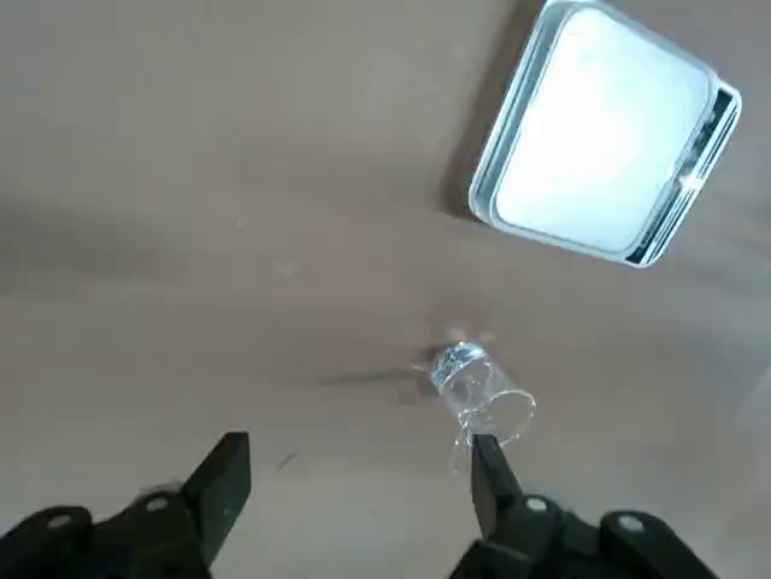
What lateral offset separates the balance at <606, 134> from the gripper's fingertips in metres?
The arm's lateral step to align the jaws with the balance at <606, 134> is 0.152 m to the right.
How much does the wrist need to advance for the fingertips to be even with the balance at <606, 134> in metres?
Only counting the approach direction, the balance at <606, 134> is forward of the fingertip plane by 0.176 m.
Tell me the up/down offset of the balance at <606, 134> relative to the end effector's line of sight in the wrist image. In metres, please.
In the end effector frame, the vertical misalignment between the approach axis and the balance at <606, 134> is 0.138 m up.
